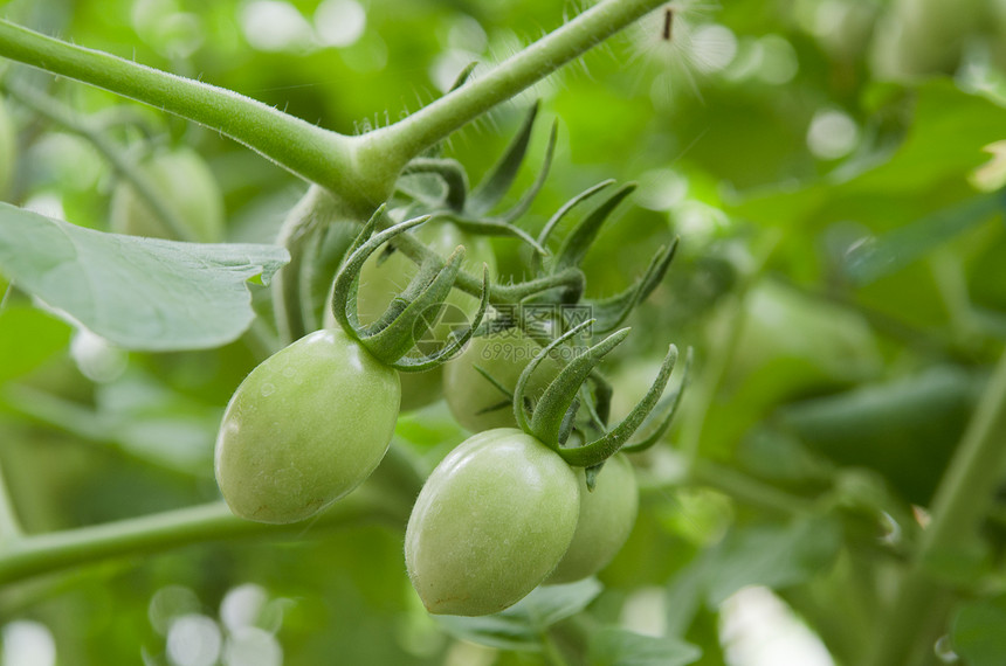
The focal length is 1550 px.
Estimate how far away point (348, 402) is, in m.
0.241
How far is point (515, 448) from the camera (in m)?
0.247
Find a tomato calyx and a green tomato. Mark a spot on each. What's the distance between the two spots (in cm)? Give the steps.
Tomato calyx: at (576, 394), depth ≈ 25.0 cm
Green tomato: at (304, 429), depth ≈ 23.8 cm
Offset across the image ≈ 4.2 cm
Depth offset = 25.0 − 23.8 = 1.2 cm
Straight-line distance = √(offset across the image² + depth offset²) = √(4.2² + 1.2²) = 4.4 cm
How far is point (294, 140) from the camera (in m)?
0.251
